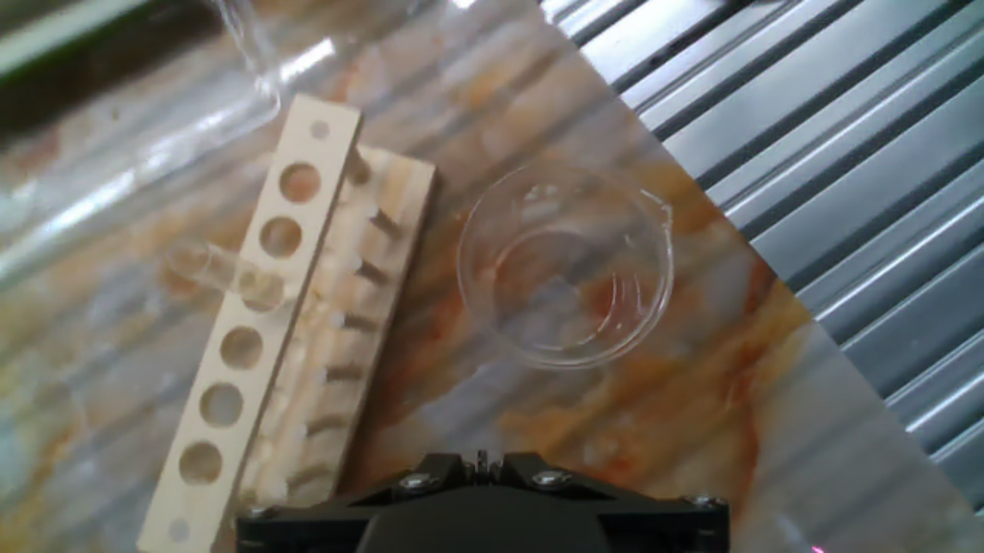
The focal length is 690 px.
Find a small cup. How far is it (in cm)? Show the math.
Pixel: (565, 251)
Edges: (461, 237), (667, 301)
Size in the image = √((667 - 461)² + (301 - 237)²) = 216 px
Physical size ≈ 13.0 cm
Distance from the camera = focal length × physical size / size in the image = 690 × 13.0 / 216 = 41.5 cm
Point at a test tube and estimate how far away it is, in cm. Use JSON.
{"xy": [262, 284], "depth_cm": 34.2}
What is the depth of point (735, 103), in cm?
43.1
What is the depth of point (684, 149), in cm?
42.8
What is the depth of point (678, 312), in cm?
41.4
